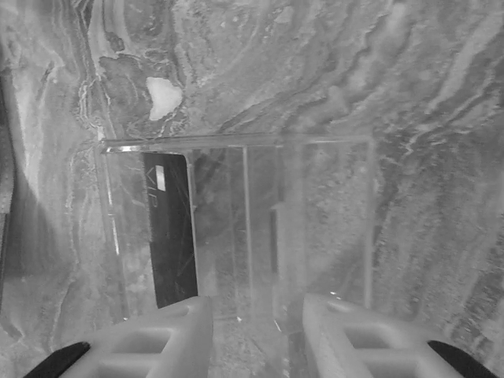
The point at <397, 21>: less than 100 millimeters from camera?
no
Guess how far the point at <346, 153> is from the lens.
175 millimeters
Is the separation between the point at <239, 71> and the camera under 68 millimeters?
no
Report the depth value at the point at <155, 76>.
155 millimeters
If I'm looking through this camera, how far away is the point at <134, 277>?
171 millimeters
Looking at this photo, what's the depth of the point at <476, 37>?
174 millimeters
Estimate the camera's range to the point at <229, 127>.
164 millimeters
